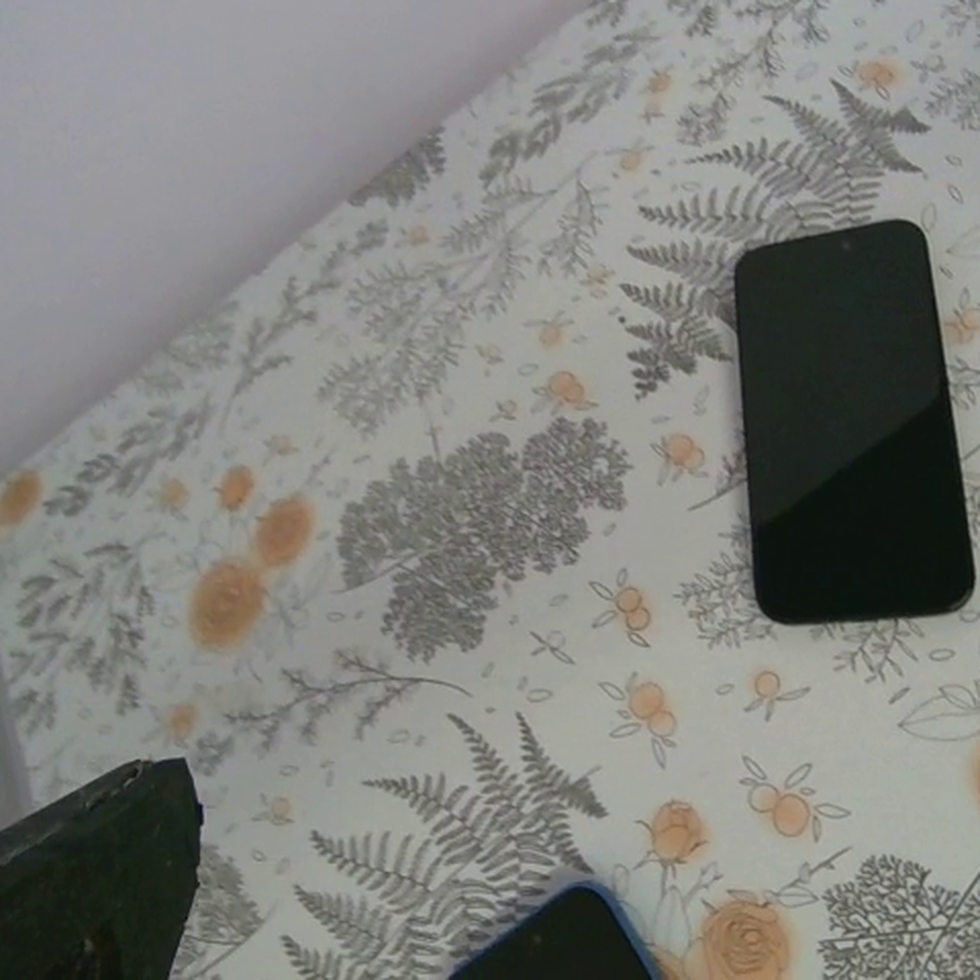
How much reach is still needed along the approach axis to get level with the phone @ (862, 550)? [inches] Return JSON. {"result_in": 7.5}
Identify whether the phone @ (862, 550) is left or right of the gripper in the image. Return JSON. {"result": "right"}
